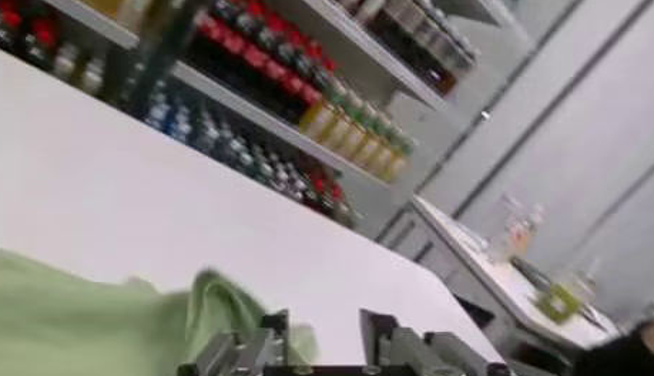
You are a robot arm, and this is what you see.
| estimated depth of point [540, 161] | 2.9 m |
| depth to point [2, 183] | 0.3 m |
| distance camera to point [297, 94] | 1.4 m |
| true distance point [540, 161] to point [436, 188] | 0.7 m |
| viewer distance to point [436, 188] | 2.7 m |
| camera-to-point [462, 19] distance | 1.8 m |
